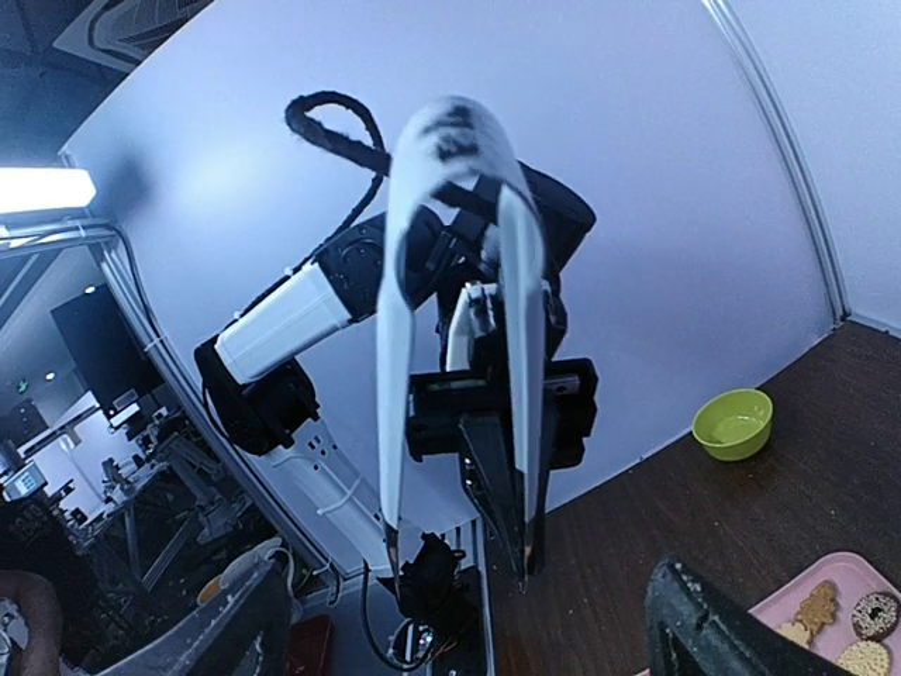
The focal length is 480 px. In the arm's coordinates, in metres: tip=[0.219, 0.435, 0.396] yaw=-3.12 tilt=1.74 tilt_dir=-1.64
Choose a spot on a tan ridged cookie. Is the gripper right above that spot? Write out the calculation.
Tan ridged cookie: pixel (796, 627)
Spot straight below the gripper: below the picture
Gap right in the picture ~ 0.141 m
Gap up in the picture ~ 0.151 m
Picture right, in the arm's axes = (cos(yaw), sin(yaw)) = (cos(-3.12), sin(-3.12)) = (-1.000, -0.022)
Picture up, in the arm's axes = (-sin(yaw), cos(yaw)) = (0.022, -1.000)
Move = gap right * picture right + gap up * picture up = 0.141 * (-1.000, -0.022) + 0.151 * (0.022, -1.000) = (-0.138, -0.154) m
New position = tip + move = (0.219, 0.435) + (-0.138, -0.154) = (0.081, 0.281) m
Distance to move = sqrt((-0.138)**2 + (-0.154)**2) = 0.207 m
Lined up (within 0.02 m)? 0.207 >= 0.02, so no
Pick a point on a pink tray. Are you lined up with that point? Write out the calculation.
Pink tray: pixel (786, 599)
Spot straight below the gripper: below the picture
Gap right in the picture ~ 0.151 m
Gap up in the picture ~ 0.190 m
Picture right, in the arm's axes = (cos(yaw), sin(yaw)) = (cos(-3.12), sin(-3.12)) = (-1.000, -0.022)
Picture up, in the arm's axes = (-sin(yaw), cos(yaw)) = (0.022, -1.000)
Move = gap right * picture right + gap up * picture up = 0.151 * (-1.000, -0.022) + 0.190 * (0.022, -1.000) = (-0.147, -0.193) m
New position = tip + move = (0.219, 0.435) + (-0.147, -0.193) = (0.072, 0.242) m
Distance to move = sqrt((-0.147)**2 + (-0.193)**2) = 0.243 m
Lined up (within 0.02 m)? 0.243 >= 0.02, so no
